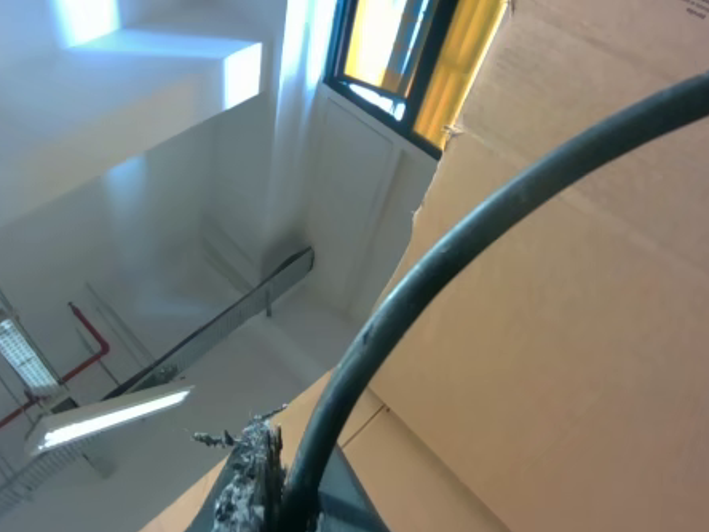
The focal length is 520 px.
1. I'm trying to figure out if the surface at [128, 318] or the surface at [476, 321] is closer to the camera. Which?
surface at [476, 321]
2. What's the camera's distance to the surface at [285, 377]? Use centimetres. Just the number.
452
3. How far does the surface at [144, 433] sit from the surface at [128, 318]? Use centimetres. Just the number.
97
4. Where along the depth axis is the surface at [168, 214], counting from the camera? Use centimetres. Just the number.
399
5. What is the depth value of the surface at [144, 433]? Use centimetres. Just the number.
406
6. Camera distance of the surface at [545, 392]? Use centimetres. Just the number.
73
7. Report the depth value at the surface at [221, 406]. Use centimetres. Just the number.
429
